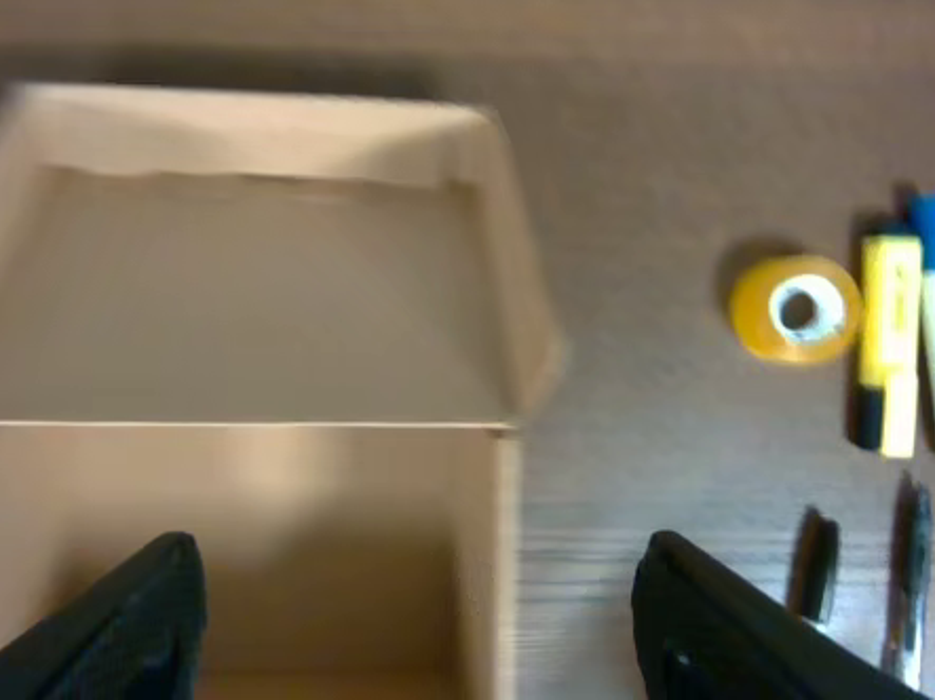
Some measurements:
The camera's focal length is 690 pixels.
Q1. To get closer to the tape roll at column 794, row 296, which way should the gripper slide sideways in the camera's view, left or right?
A1. right

Q2. As the wrist camera sees it, which direction, right or left, takes the gripper away from contact with the tape roll at column 794, row 296?
A2. left

